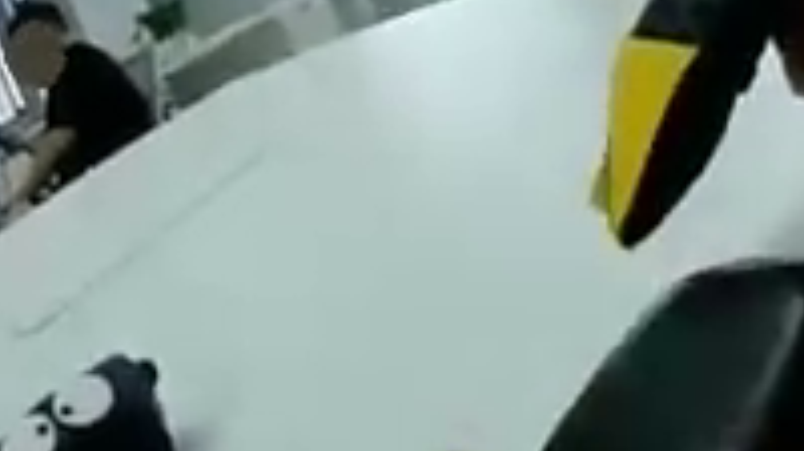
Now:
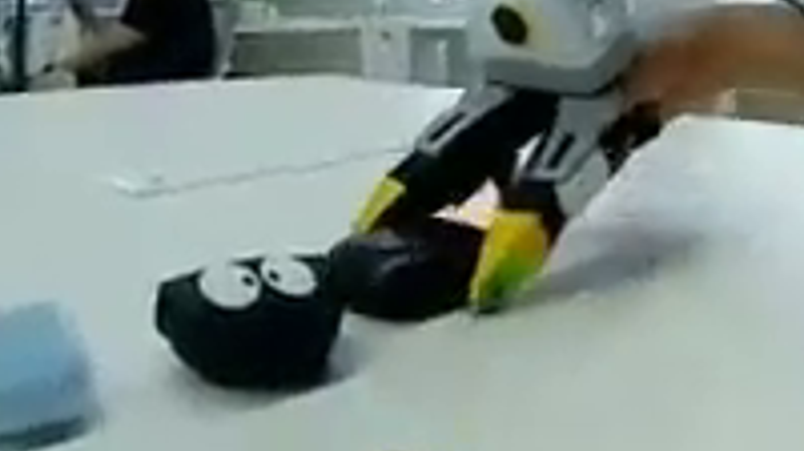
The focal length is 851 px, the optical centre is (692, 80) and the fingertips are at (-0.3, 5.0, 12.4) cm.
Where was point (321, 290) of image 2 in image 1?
[120, 401]
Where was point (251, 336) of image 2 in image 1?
out of view
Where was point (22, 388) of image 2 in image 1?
out of view
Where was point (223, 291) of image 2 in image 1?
out of view
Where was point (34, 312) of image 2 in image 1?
out of view
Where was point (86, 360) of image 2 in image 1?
out of view
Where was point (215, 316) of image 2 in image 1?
out of view
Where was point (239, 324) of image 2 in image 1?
out of view
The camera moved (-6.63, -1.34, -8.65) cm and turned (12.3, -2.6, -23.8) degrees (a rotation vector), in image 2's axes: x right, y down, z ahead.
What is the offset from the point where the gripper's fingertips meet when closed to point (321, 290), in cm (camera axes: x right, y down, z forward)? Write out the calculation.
In image 1: (120, 401)
Lens distortion: too large to triangulate
Estimated depth ≈ 28.0 cm
Right of the camera ≈ -13.4 cm
Down from the camera ≈ 7.6 cm
Offset = (right, down, depth) − fingertips = (-13.4, 7.6, 28.0) − (-0.3, 5.0, 12.4) = (-13.1, 2.6, 15.6) cm
Between the fingers? no
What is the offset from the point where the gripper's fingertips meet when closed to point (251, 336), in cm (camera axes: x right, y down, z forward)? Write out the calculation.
In image 1: out of view, so can't triangulate
Estimated depth ≈ 25.0 cm
Right of the camera ≈ -14.9 cm
Down from the camera ≈ 8.6 cm
Offset = (right, down, depth) − fingertips = (-14.9, 8.6, 25.0) − (-0.3, 5.0, 12.4) = (-14.6, 3.6, 12.6) cm
Between the fingers? no
